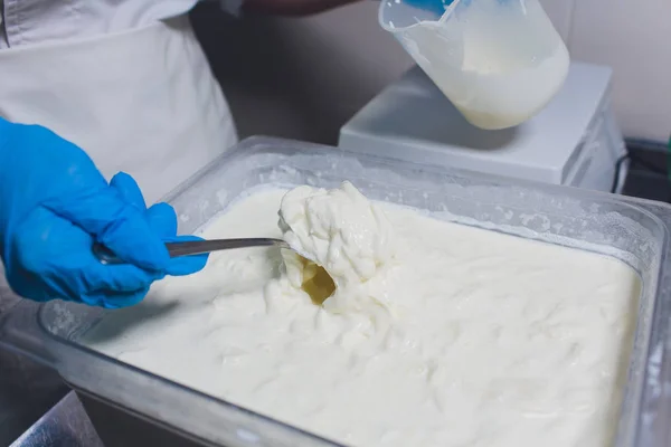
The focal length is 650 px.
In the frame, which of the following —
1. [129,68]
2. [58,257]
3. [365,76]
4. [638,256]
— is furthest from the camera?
[365,76]

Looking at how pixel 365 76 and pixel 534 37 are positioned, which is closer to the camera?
pixel 534 37

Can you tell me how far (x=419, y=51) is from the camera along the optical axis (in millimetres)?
917

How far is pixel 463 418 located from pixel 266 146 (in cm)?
60

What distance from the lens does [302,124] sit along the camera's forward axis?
1.72 m

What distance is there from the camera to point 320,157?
3.45 ft

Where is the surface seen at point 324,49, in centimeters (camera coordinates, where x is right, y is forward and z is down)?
(-3, 157, -42)

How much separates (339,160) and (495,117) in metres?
0.25

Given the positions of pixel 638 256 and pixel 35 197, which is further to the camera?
pixel 638 256

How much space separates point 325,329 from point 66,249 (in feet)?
0.99

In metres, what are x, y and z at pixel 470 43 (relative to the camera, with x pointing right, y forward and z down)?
(0.20, 0.96, -0.27)

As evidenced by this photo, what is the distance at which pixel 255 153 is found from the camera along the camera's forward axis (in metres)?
1.09

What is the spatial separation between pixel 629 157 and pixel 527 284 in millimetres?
600

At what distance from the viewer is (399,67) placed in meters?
1.50

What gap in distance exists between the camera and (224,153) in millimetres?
1067

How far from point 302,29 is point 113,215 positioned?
1.03m

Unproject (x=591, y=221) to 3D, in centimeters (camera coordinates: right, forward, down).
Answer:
(35, 88, 0)

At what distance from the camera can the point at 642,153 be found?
4.23 ft

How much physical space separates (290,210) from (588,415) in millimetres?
418

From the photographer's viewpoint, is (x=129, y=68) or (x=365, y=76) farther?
(x=365, y=76)

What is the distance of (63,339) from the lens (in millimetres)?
701

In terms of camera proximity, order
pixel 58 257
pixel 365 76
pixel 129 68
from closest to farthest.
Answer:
pixel 58 257 → pixel 129 68 → pixel 365 76

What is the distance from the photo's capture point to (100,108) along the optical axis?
1.00m
